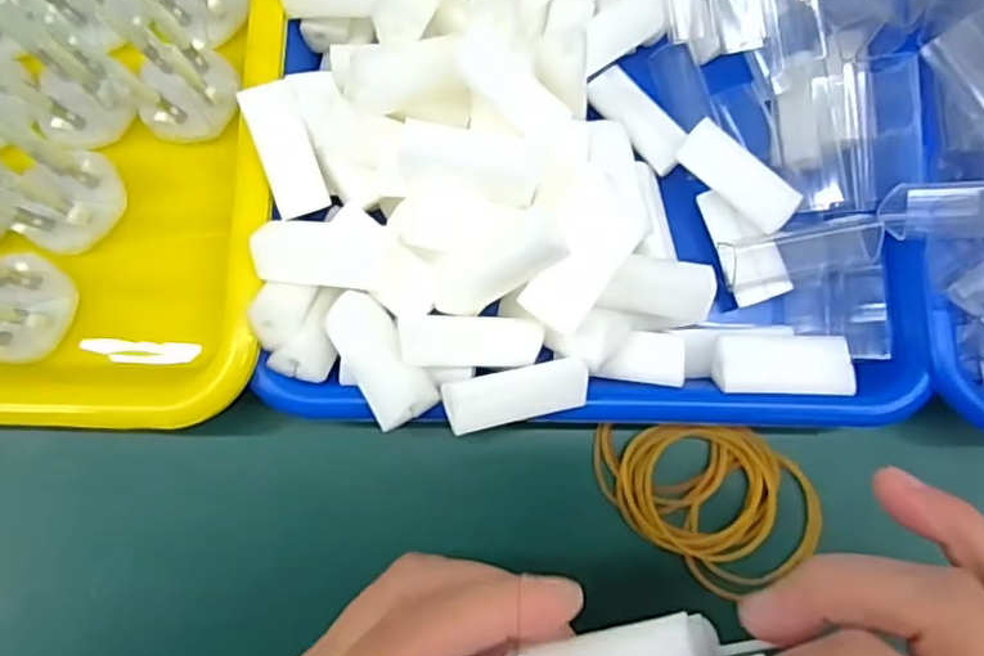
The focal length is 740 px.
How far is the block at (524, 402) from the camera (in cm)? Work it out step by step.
Opposite edges: (445, 412), (589, 378)
Physical span ≈ 4.8 cm
Span in pixels = √((589 - 445)² + (412 - 378)²) = 148 px
Depth = focal length × physical span / span in pixels = 740 × 4.8 / 148 = 24.0 cm
